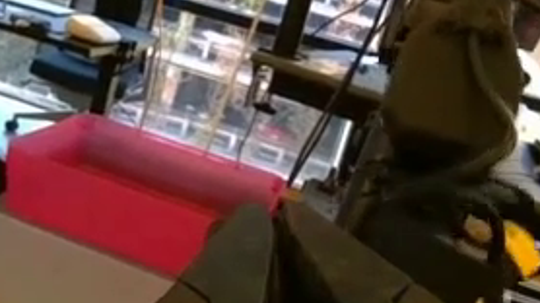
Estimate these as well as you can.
Checking: how far is the surface at 80,76 from my camera right now? Report lengths in cm. Write numbers in words.

two hundred fifty-seven centimetres

camera to the surface at 55,101 distance pls
Report lengths in cm. Write numbers in words.

three hundred thirty-two centimetres

Determine the additional camera distance of the surface at 158,169 over the surface at 270,296. Report lengths in cm. Write numbers in words.

sixty-three centimetres

If you measured straight from the surface at 270,296 to the surface at 152,146 with a ruler, what would you get? Report lengths in cm. Write numbers in words.

sixty-five centimetres

depth check: the surface at 199,88 vs the surface at 152,146, which is farther

the surface at 199,88

How far away from the viewer does the surface at 138,20 sit? Report lengths in cm. Write numbers in words.

three hundred sixteen centimetres

Taking depth into account, what's the distance between the surface at 158,169 and the surface at 80,76? Report lengths in cm. Write numbers in words.

two hundred one centimetres

